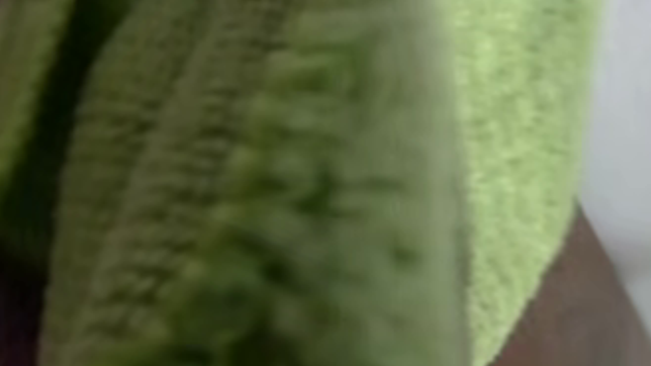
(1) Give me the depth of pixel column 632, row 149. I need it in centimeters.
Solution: 52.5 centimeters
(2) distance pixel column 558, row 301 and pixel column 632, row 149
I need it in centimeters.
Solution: 15.3 centimeters
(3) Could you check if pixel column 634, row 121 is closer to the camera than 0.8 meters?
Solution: yep
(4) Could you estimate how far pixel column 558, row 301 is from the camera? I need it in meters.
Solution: 0.582 meters
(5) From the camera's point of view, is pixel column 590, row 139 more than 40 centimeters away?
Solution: yep
